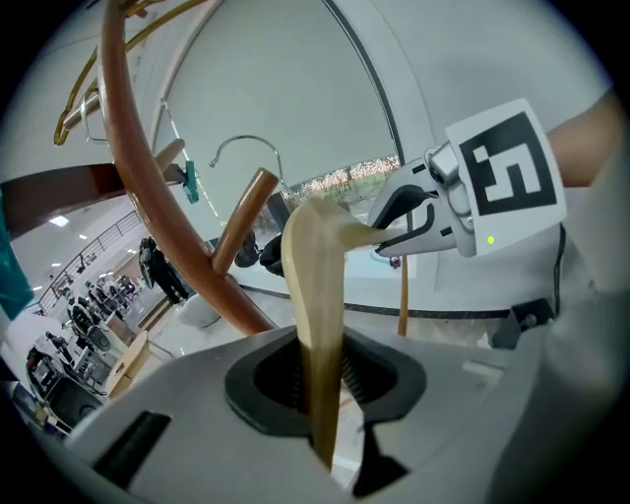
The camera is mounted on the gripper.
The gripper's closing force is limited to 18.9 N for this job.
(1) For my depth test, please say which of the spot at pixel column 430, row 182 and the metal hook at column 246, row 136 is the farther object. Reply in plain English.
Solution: Between the spot at pixel column 430, row 182 and the metal hook at column 246, row 136, the one lying at greater depth is the metal hook at column 246, row 136.
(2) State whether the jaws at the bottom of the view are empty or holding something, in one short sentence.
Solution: The jaws are holding something pale and wooden-looking.
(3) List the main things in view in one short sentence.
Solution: In view are a brown wooden pole with pegs, a pale curved piece in a gripper, a second white gripper with a marker, and a thin metal hook.
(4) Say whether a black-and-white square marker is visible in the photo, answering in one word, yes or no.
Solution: Yes
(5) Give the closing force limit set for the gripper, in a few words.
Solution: 18.9 N
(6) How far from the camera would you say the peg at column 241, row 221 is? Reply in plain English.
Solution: From the lens, the peg at column 241, row 221 is about 9.7 centimetres away.
